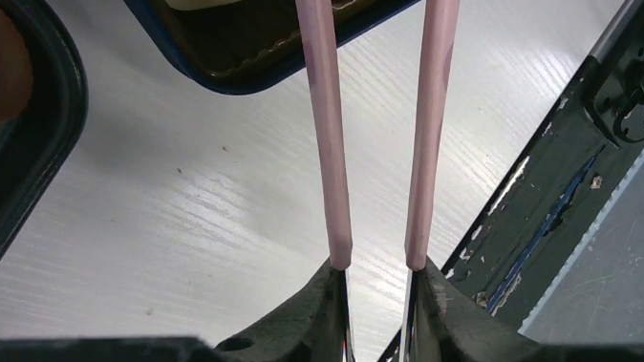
the dark tray near (22, 148) side relative to gripper (left/right)	left
